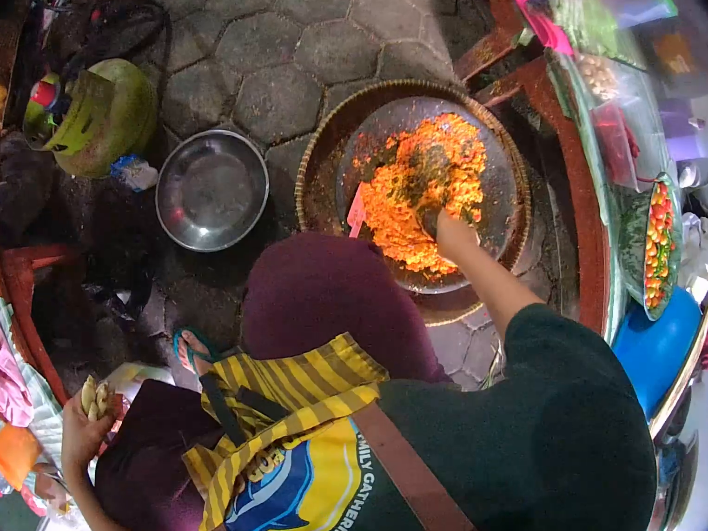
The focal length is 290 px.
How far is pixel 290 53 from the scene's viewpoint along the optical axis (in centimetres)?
52.8

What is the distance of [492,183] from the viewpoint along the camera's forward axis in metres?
0.574

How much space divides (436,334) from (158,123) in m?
0.882

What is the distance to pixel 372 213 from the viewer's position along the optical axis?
549 millimetres

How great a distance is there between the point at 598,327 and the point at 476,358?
0.386 metres

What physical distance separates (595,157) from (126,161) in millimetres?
860

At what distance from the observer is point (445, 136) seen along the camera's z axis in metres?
0.556

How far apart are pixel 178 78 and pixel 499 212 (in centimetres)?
82.9

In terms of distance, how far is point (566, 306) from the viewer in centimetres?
77.1

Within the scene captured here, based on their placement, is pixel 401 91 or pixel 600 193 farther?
pixel 401 91

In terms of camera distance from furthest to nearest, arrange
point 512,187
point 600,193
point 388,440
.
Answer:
point 512,187, point 600,193, point 388,440

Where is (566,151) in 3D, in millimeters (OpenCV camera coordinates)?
(403, -220, 399)

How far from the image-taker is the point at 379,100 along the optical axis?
0.568m

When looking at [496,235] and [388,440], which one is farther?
[496,235]

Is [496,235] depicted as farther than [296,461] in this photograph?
Yes

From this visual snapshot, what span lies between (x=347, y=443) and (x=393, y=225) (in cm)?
44.2

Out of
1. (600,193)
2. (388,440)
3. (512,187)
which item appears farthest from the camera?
(512,187)

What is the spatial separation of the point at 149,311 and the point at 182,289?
0.127 m

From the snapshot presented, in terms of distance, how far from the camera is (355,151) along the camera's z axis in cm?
50.3

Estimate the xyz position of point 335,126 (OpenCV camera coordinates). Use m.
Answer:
(-0.041, -0.304, 0.575)

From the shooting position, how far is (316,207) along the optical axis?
573mm

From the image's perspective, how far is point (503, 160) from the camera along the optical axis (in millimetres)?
545

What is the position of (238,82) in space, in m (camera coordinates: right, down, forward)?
(-0.263, -0.421, 0.517)
